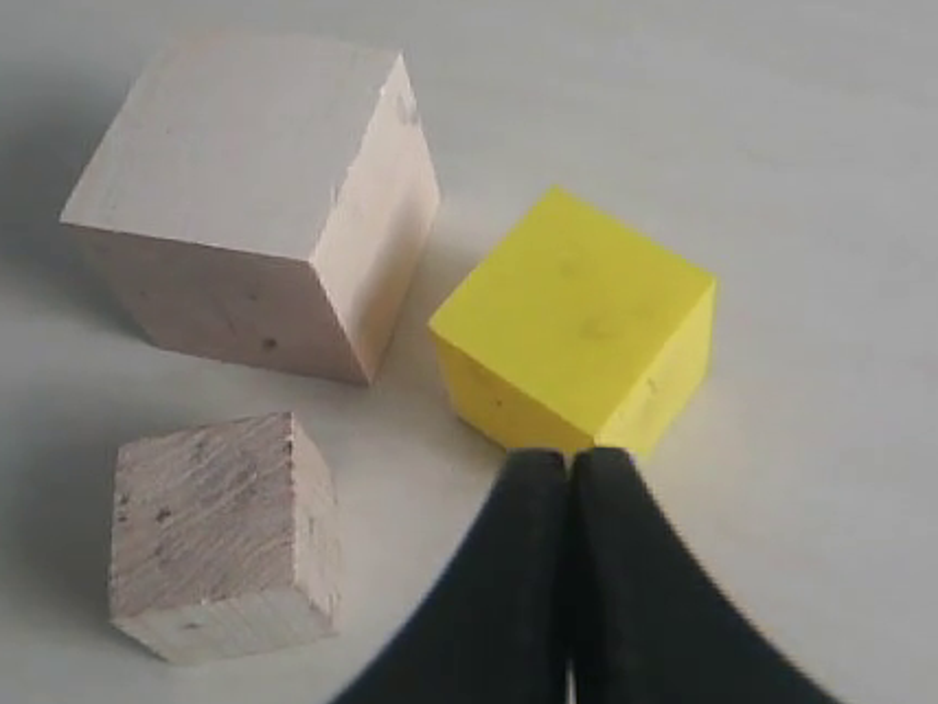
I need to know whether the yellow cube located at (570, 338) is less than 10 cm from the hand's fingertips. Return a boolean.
False
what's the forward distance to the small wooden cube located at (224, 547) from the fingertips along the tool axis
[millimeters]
~136 mm
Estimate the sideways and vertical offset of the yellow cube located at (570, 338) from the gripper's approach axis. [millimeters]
Right: 5 mm, then down: 60 mm
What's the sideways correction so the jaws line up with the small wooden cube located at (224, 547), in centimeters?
Left: 8.6 cm
